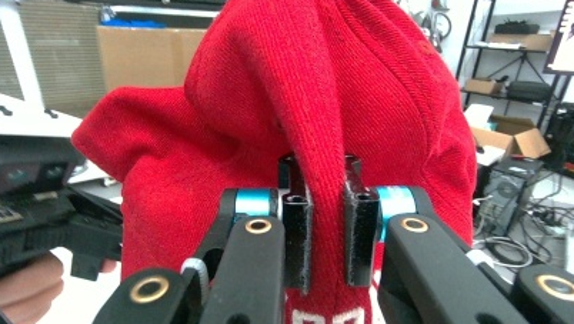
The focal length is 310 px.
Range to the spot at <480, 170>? roughly 1.5 metres
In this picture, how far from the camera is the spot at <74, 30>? roughly 2.1 metres
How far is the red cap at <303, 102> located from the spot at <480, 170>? roughly 1.6 metres
